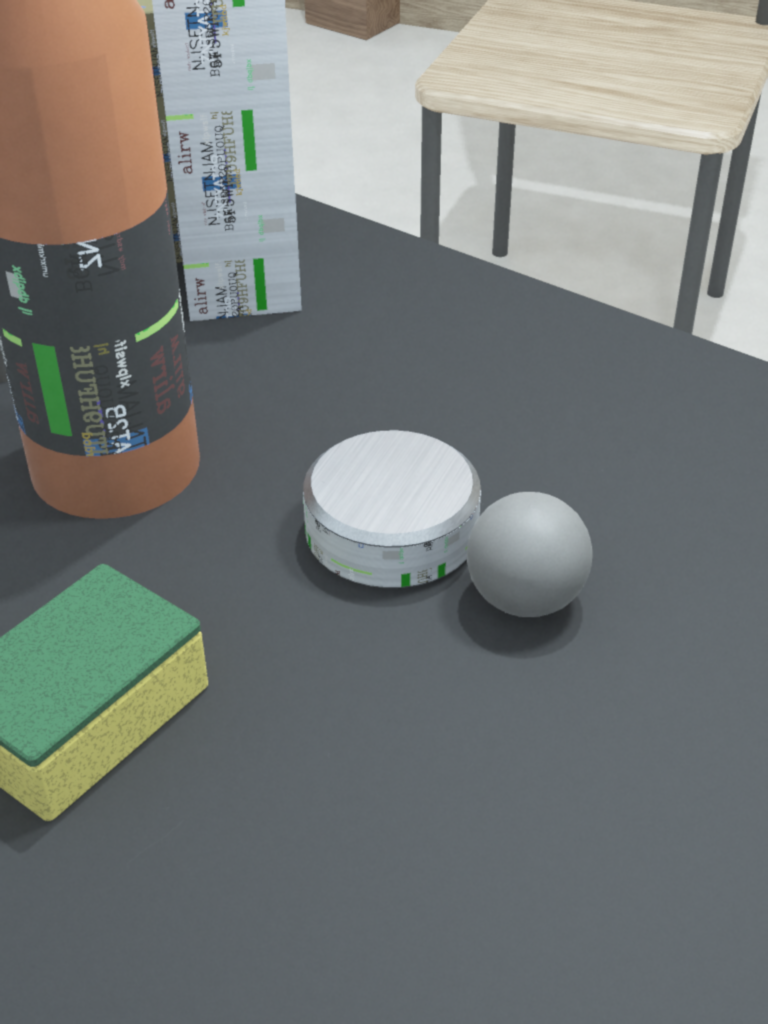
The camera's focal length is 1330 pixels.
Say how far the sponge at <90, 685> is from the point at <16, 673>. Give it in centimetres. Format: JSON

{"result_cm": 3.2}

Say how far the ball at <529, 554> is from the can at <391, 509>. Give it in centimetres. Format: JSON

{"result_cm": 7.6}

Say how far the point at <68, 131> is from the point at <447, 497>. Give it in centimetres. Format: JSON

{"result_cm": 23.2}

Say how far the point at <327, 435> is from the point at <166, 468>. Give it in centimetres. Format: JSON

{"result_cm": 9.7}

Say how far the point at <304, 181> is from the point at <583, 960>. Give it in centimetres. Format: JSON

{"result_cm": 223.6}

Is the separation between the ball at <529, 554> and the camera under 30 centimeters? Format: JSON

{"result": false}

